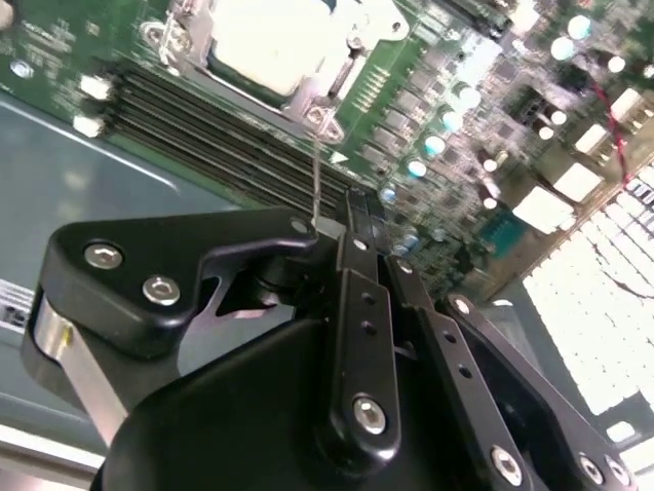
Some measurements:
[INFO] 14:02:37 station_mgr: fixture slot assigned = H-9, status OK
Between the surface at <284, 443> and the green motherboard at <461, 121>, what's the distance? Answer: About 17.7 centimetres apart.
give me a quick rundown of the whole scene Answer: A black gripper with silver screws fills the lower part of the view, in front of a green circuit board. The board has long dark slots, a metal-framed socket and lots of small components. A grey surface is visible to the left, and there's a bright, washed-out area on the right.
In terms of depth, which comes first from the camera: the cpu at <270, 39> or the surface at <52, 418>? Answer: The surface at <52, 418>, by the look of it.
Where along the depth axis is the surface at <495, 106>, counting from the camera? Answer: Roughly 19.4 centimetres.
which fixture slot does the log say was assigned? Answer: Slot H-9
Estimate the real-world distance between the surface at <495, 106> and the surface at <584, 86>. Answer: ~3.7 centimetres
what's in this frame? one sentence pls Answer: A black robot gripper is reaching toward a green circuit board with a metal-framed socket and a row of long dark slots.
